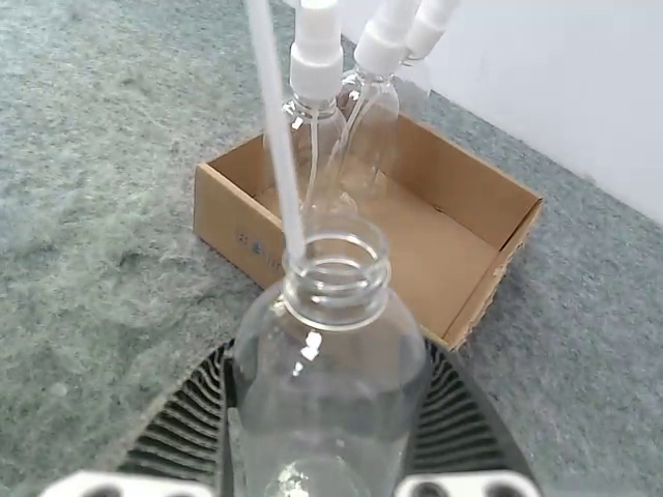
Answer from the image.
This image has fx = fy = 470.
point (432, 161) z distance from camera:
32 centimeters.
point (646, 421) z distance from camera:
26 centimeters.
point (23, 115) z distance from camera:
33 centimeters.
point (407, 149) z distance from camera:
33 centimeters.
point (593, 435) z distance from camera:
24 centimeters.
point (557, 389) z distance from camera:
26 centimeters.
